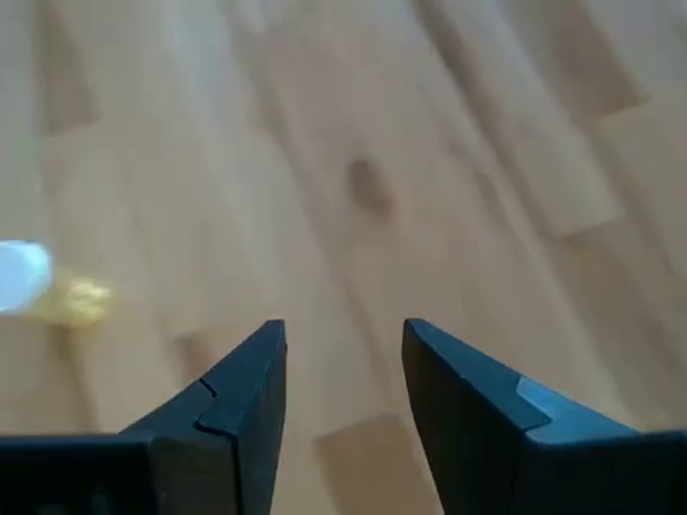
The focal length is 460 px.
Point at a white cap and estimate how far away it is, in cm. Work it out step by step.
Location: (5, 273)
Endpoints: (3, 241), (3, 314)
Span in pixels = 314 − 241 = 73 px
True span ≈ 2.6 cm
Depth = focal length × true span / span in pixels = 460 × 2.6 / 73 = 16.4 cm
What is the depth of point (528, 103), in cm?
23.5
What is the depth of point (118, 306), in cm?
21.7
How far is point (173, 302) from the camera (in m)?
0.217
